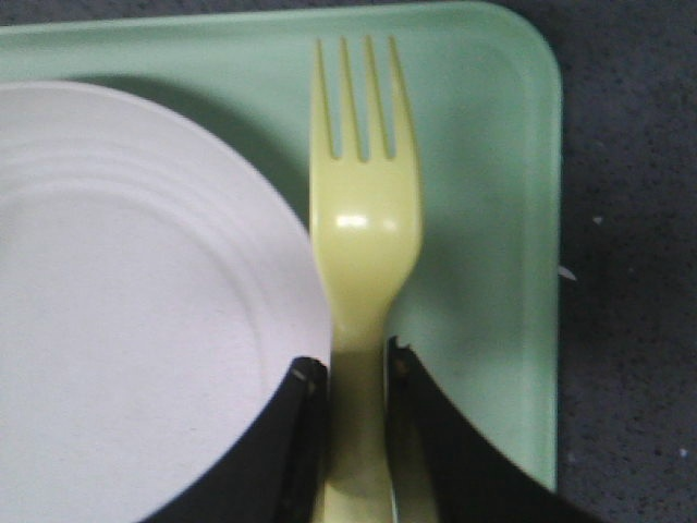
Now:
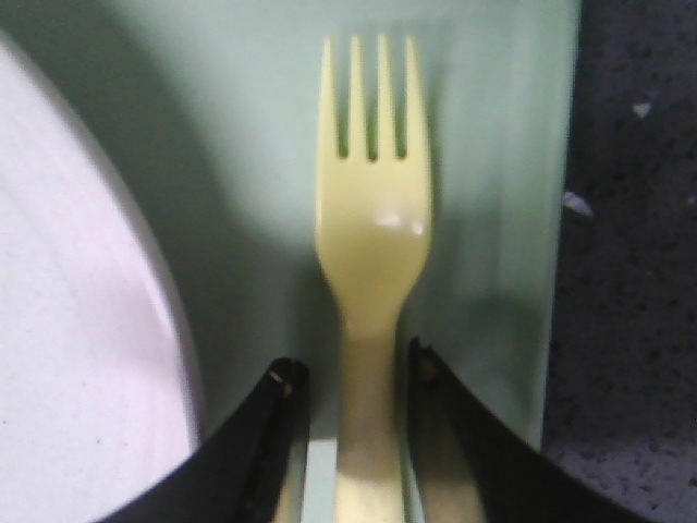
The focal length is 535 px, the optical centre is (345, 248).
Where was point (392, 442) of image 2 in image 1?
moved
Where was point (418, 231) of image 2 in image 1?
moved
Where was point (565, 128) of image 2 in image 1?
[555, 229]
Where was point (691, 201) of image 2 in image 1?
[633, 270]
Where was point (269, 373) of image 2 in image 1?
on the gripper
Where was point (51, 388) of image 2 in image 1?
[223, 408]
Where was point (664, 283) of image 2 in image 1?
[625, 322]
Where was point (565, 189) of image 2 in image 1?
[558, 265]
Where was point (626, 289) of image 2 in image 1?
[602, 326]
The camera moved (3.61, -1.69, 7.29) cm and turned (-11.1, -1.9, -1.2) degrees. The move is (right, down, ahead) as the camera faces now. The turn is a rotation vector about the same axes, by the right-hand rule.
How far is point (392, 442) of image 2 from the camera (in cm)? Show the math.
Match in image 1: it moved, so can't triangulate
Depth by eye ≈ 11.7 cm
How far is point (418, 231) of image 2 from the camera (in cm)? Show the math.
Match in image 1: it moved, so can't triangulate
Depth by eye ≈ 11.7 cm
